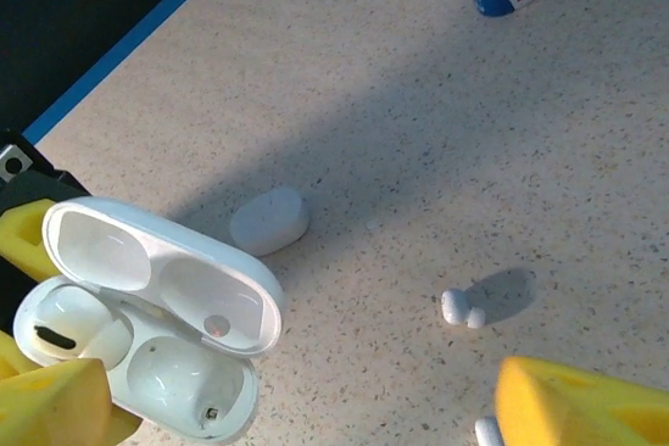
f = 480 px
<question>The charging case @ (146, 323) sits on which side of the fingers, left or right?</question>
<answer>From what I can see, left.</answer>
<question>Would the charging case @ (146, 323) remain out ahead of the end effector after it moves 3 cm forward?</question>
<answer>no</answer>
